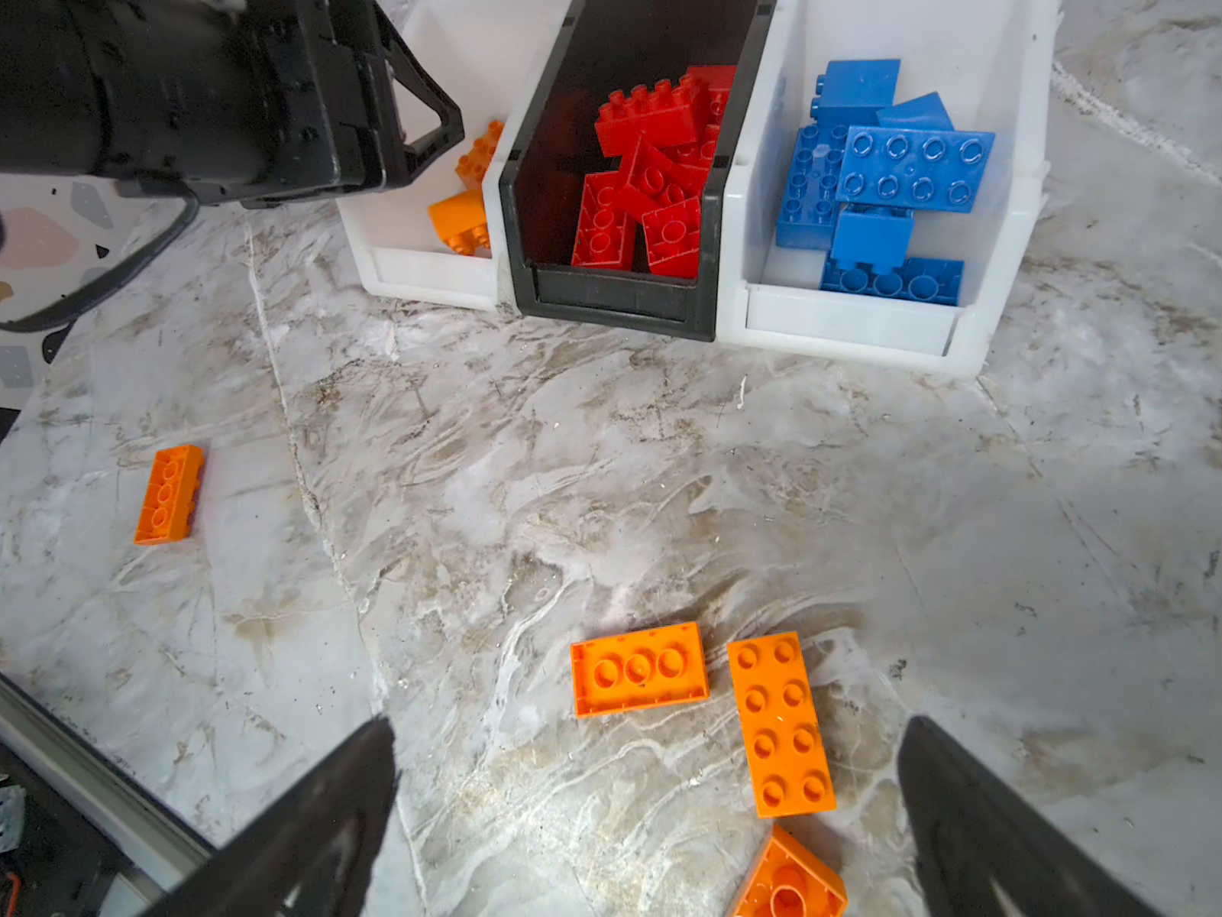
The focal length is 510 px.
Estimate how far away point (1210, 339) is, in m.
0.233
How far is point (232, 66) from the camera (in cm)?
18.3
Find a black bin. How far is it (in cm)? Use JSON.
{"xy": [625, 43], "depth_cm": 31.7}
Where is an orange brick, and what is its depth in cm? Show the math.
Position in the image: (789, 775)
Edges: (744, 733), (817, 719)
Size in pixels = sqrt((817 - 744)^2 + (733 - 719)^2) = 74 px
Physical size: about 3.1 cm
Distance = focal length * physical size / size in pixels = 510 * 3.1 / 74 = 21.4 cm
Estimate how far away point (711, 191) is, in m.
0.231
